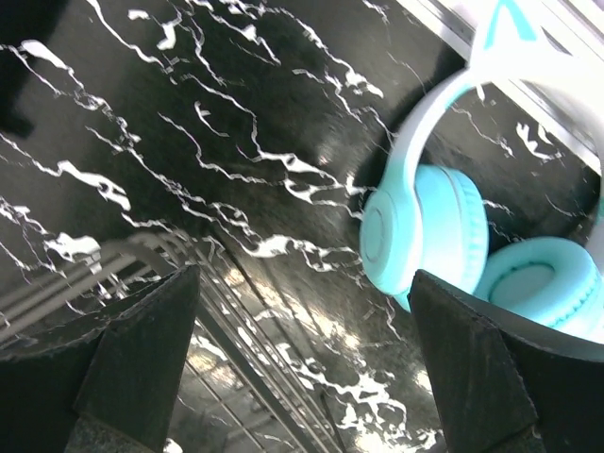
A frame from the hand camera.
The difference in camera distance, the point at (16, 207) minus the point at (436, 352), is one hundred thirty-six millimetres.
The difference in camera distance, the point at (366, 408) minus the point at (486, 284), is sixty-five millimetres.
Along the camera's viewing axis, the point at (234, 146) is two hundred forty-nine millimetres out.
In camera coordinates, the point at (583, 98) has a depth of two hundred thirty-three millimetres.
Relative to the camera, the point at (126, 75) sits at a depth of two hundred thirty-two millimetres.
